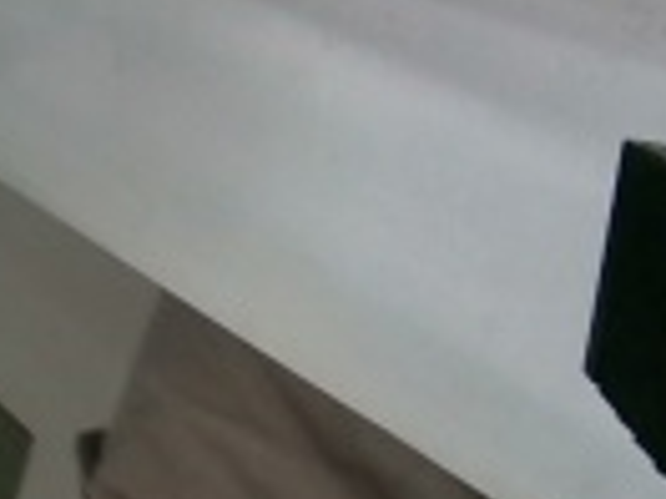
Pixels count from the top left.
Next, the distance between point (244, 138) and point (628, 37). [mm] Answer in a sentence.
Answer: The straight-line distance between point (244, 138) and point (628, 37) is 109 mm.
How far is point (355, 370) to point (58, 330)? [mm] Answer in a sentence.
Answer: Measured point to point, point (355, 370) and point (58, 330) are 1135 mm apart.
In this picture, how far from the camera is point (2, 42)? [mm] Answer in a sentence.
Answer: In this image, the depth of point (2, 42) is roughly 379 mm.
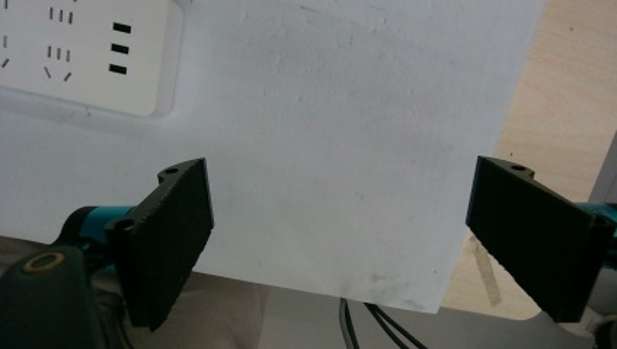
Next, the distance between point (79, 332) and point (370, 176). [mm] Answer in a sentence.
Answer: The straight-line distance between point (79, 332) and point (370, 176) is 242 mm.
How far is point (498, 125) to point (446, 95)? [mm] Answer in a sentence.
Answer: Measured point to point, point (498, 125) and point (446, 95) are 53 mm apart.
In this picture, how far from the camera is point (498, 125)? [mm] Answer in a sentence.
Answer: In this image, the depth of point (498, 125) is roughly 263 mm.
